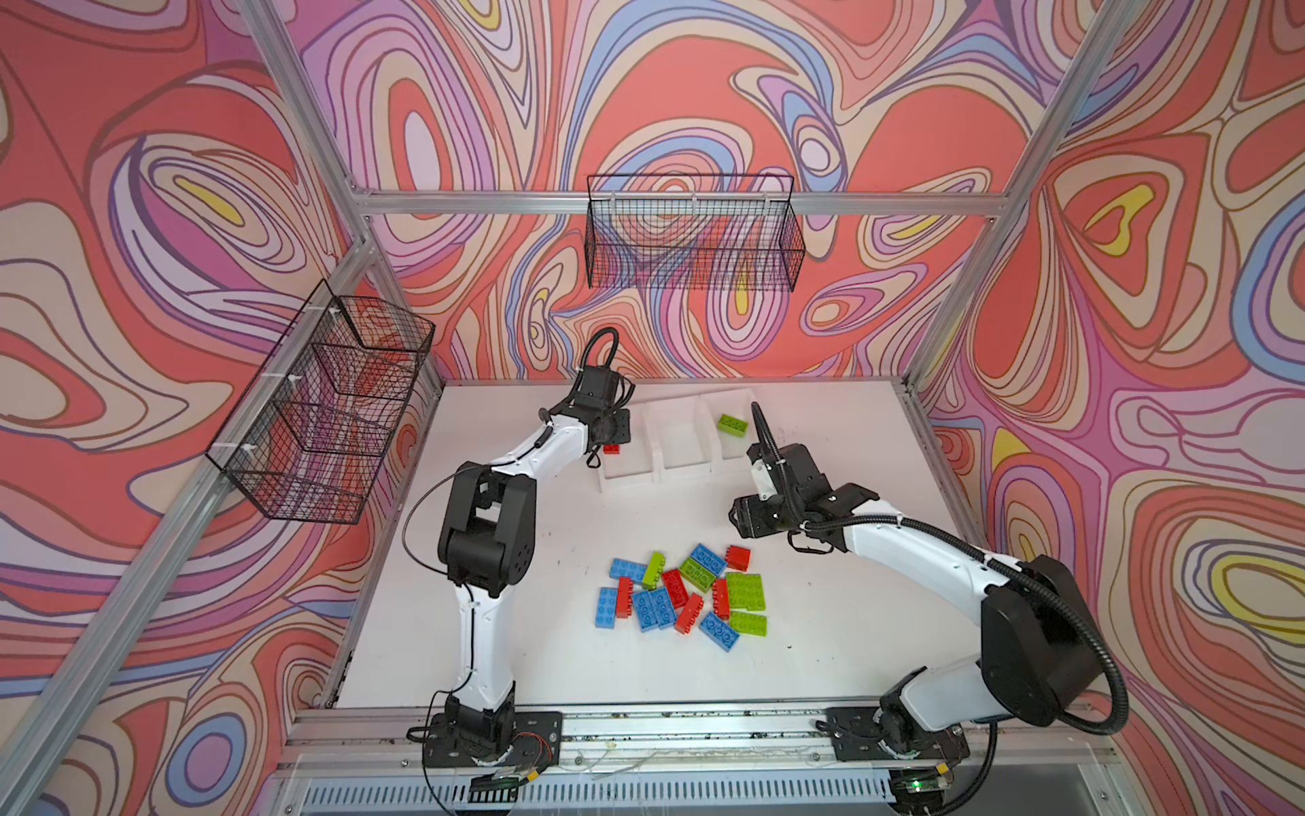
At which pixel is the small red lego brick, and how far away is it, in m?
(736, 557), 0.928 m
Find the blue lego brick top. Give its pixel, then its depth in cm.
(711, 562), 91.8 cm
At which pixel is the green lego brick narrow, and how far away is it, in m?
(657, 559), 0.910 m
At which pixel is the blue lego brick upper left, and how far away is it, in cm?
(635, 571), 90.8 cm
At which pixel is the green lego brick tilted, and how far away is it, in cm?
(703, 578), 89.5 cm
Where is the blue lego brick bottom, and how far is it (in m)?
(712, 626), 0.847 m
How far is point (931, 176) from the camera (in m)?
0.919
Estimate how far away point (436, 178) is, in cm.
90.7
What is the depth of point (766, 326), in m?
1.182
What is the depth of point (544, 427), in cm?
67.7
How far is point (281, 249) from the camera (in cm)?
75.8
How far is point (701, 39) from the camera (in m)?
0.778
